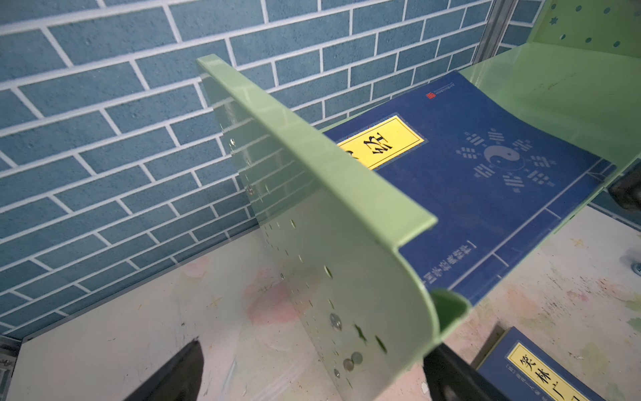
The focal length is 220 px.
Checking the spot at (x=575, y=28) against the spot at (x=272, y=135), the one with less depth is the spot at (x=272, y=135).
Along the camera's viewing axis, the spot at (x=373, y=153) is 157 mm out.
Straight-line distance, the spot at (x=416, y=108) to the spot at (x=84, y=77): 381 mm.
